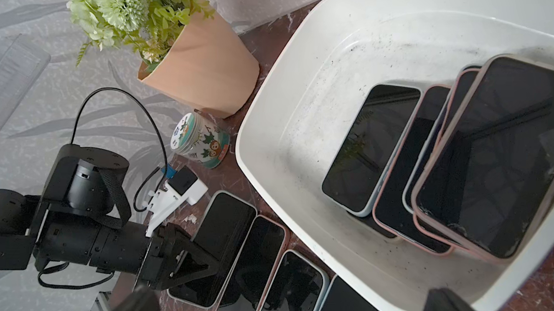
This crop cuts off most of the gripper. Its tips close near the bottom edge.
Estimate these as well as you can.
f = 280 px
Am I, at my fingertips, closer than 40 in to the storage box at (334, 60)? Reply YES or NO. -> YES
L/R offset to the top phone at (507, 155) from the tips? Round it. Use a full sentence. -> With respect to the gripper tips, the lateral displacement of the top phone at (507, 155) is 7 in to the right.
i need the depth for the top phone at (507, 155)
Round it. Use a full sentence. -> In camera coordinates, the top phone at (507, 155) has a depth of 9 in.
